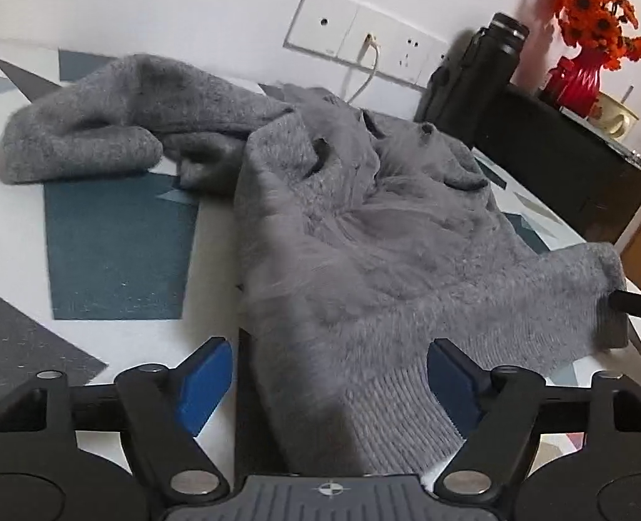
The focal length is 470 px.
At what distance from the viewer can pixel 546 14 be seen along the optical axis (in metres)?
0.794

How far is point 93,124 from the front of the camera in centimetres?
28.6

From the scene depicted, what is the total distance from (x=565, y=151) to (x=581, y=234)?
0.148m

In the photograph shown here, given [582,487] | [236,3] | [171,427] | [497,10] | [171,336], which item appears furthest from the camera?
[497,10]

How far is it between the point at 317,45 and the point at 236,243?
1.506 feet

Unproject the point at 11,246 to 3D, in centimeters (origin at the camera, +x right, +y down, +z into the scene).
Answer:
(-16.1, -0.5, 20.3)

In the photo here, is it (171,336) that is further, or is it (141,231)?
(141,231)

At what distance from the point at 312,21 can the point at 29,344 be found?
0.587 meters

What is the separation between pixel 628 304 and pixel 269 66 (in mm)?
547

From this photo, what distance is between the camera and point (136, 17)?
48.9 cm

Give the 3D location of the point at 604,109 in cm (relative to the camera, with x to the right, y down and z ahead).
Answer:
(53.7, -27.9, 72.4)

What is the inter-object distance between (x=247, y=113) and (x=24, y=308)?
9.11 inches

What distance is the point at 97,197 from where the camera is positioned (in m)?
0.267

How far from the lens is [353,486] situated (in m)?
0.063

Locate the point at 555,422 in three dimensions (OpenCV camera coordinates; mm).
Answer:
(51, 36, 88)

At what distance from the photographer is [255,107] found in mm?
352

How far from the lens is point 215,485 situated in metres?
0.063

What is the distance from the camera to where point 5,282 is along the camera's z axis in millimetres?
185

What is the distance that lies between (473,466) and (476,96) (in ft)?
2.535

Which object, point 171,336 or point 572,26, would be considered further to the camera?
point 572,26

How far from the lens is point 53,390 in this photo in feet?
0.279

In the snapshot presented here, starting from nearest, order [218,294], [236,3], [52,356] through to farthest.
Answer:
1. [52,356]
2. [218,294]
3. [236,3]

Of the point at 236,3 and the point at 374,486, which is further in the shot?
the point at 236,3
